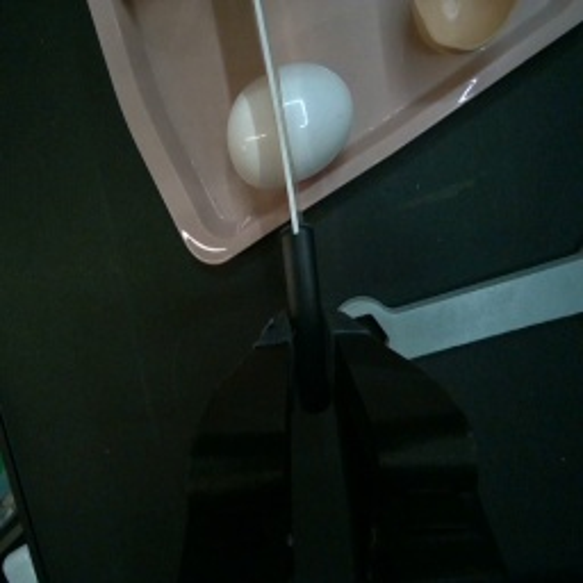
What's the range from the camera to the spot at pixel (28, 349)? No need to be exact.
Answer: around 8 inches
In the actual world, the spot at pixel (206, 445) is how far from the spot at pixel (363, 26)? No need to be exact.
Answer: around 6 inches
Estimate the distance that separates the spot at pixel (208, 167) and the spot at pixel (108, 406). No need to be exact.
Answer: around 5 inches
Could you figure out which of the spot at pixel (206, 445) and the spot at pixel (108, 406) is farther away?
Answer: the spot at pixel (108, 406)
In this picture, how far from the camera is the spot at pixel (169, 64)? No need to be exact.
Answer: around 7 inches
